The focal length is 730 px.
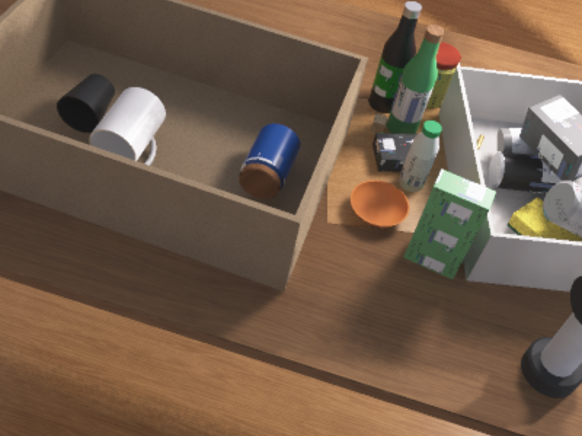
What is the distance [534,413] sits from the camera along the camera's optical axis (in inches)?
41.96

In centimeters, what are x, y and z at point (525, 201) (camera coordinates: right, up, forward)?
(42.1, 3.1, 132.2)

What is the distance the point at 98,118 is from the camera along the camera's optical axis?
4.057ft

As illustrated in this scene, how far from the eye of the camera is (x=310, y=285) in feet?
3.765

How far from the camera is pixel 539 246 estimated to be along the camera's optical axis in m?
1.120

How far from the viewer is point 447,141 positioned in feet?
4.493

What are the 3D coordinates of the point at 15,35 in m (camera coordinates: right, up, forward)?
(-0.480, 0.317, 1.237)

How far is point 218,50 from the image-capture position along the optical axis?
4.361 ft

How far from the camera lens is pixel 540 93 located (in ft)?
4.575

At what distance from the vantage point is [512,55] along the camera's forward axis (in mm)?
1604

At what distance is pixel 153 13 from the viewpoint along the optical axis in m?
1.314

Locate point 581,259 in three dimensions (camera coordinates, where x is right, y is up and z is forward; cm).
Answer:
(44.6, -6.2, 114.2)
